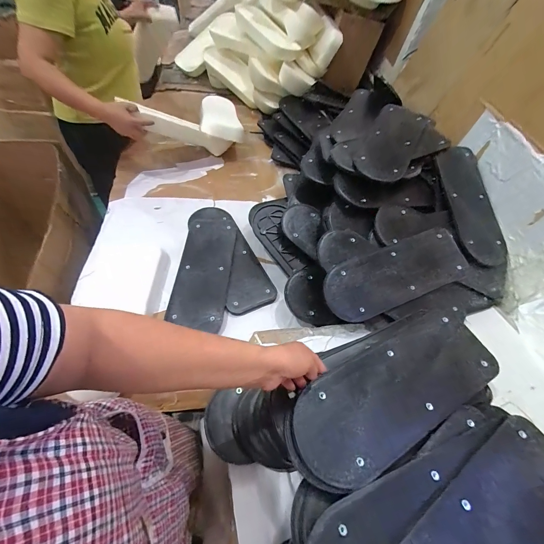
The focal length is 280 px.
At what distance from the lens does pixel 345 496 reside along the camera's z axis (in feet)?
1.233

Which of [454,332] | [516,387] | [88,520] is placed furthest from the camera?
[516,387]

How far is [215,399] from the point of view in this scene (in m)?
0.551

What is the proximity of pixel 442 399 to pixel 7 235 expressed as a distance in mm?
1698

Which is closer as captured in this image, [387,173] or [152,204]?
[387,173]

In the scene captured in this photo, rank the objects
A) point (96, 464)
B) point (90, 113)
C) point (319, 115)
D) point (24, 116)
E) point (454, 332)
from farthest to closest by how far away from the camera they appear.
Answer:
point (24, 116) → point (319, 115) → point (90, 113) → point (454, 332) → point (96, 464)

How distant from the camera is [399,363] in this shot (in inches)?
19.92

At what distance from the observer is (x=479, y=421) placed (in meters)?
0.454

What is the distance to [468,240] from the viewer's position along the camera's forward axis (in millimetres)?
810

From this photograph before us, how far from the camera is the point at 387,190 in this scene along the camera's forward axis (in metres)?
0.802

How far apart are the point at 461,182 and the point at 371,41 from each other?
968 millimetres

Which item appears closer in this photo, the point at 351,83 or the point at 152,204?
the point at 152,204

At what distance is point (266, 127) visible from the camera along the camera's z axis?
4.098 feet

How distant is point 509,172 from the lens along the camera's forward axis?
824mm

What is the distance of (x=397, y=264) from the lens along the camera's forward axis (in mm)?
726

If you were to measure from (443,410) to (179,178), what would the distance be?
1038 mm

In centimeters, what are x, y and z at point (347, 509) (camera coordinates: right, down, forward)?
(9.9, 31.4, 36.7)

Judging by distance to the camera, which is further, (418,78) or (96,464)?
(418,78)

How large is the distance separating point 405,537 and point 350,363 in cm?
22.7

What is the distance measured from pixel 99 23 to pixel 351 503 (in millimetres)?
1340

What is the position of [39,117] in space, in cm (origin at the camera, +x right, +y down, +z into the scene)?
(-120.4, -79.9, 144.0)

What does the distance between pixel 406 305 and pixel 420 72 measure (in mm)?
1191

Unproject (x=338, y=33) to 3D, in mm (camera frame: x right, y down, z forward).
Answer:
(312, -1123, 1307)
